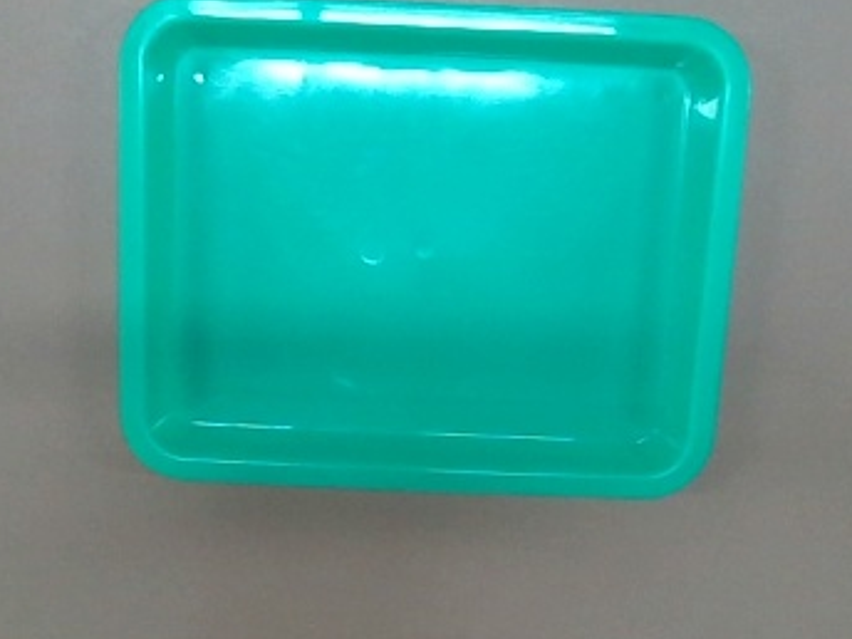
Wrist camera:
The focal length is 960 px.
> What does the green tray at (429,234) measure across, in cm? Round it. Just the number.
33
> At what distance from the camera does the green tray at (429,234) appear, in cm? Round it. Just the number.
55
